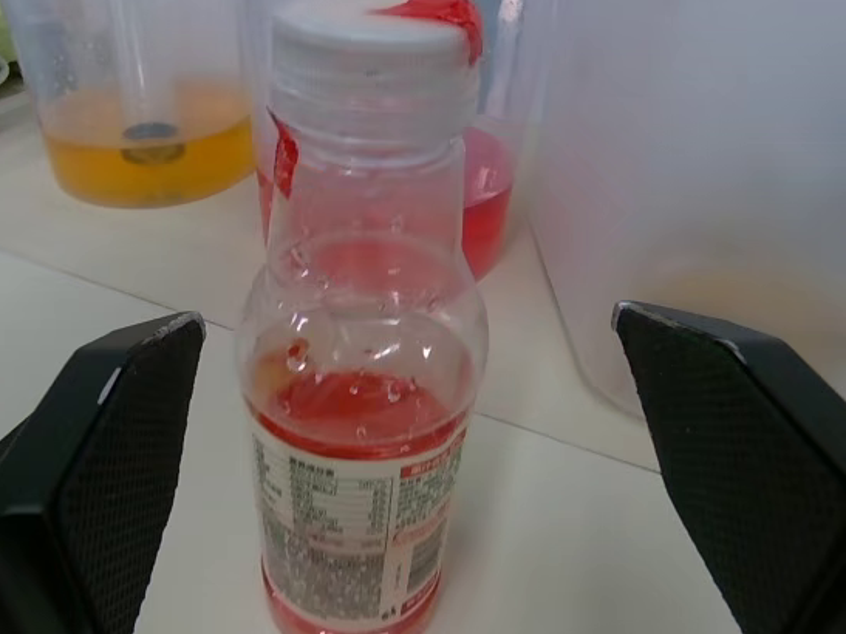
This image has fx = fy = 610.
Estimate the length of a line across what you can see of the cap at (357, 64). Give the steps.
Real size ≈ 3.2 cm
Edge pixels: (272, 61), (476, 70)
Size in pixels = sqrt((476 - 272)^2 + (70 - 61)^2) = 204 px
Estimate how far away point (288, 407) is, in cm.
13.7
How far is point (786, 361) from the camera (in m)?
0.071
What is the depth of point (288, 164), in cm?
11.4
